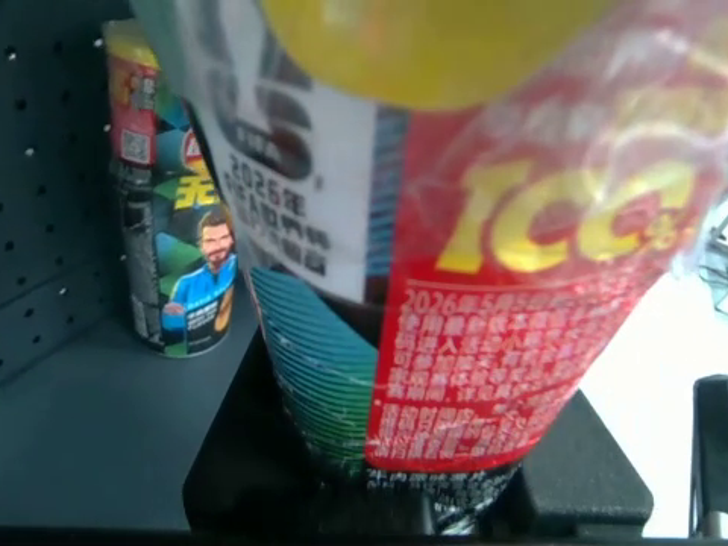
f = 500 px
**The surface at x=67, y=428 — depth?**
285 mm

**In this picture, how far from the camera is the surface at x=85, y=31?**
253 mm

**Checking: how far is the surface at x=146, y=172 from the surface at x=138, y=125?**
25 mm

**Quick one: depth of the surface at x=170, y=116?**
242 mm

